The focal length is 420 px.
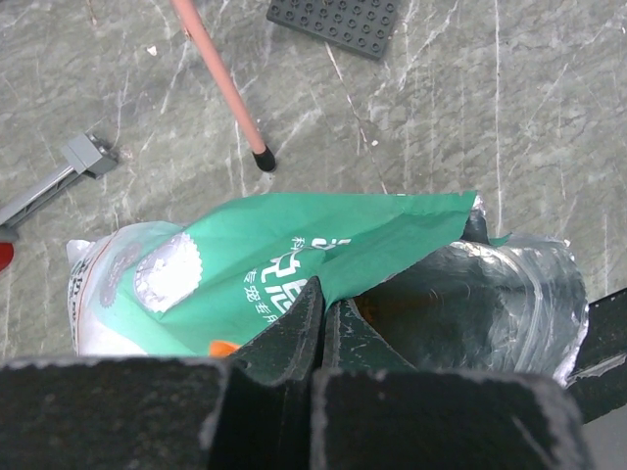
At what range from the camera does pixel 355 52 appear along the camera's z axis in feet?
1.504

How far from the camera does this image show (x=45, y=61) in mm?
469

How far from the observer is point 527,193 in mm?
457

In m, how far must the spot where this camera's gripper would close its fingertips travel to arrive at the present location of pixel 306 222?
0.036

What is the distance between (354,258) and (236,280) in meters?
0.050

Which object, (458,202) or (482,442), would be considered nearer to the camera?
(482,442)

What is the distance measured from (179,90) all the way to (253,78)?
7.9 centimetres

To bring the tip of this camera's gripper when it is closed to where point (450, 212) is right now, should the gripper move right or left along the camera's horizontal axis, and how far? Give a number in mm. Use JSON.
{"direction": "right", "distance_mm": 44}

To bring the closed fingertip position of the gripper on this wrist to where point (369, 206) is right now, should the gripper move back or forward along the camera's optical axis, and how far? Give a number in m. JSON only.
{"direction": "forward", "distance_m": 0.019}

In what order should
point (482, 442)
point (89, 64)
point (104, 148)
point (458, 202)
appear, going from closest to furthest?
point (482, 442)
point (458, 202)
point (104, 148)
point (89, 64)

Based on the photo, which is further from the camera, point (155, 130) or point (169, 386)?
point (155, 130)

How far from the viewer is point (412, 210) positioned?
0.160m

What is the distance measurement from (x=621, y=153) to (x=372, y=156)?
292mm

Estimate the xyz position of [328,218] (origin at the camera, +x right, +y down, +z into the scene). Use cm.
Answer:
(0.7, -0.6, 17.2)

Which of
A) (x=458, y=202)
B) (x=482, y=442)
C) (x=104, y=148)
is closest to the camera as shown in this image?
(x=482, y=442)

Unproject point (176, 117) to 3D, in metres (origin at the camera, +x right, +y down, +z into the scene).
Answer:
(-0.145, -0.125, 0.464)

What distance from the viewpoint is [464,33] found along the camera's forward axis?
1.534ft

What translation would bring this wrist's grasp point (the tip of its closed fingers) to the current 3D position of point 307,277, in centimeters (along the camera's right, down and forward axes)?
(-0.9, -0.3, 0.1)

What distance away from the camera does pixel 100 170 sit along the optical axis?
0.452 m

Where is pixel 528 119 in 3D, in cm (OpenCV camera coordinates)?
(24.5, -13.1, 46.2)

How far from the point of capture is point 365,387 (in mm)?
33

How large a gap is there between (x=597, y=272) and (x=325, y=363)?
19.28 inches

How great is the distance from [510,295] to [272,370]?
12.9 cm

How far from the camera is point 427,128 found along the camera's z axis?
462 mm

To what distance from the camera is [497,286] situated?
0.169 metres

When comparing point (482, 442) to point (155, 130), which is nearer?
point (482, 442)

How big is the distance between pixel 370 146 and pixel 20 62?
38.1cm
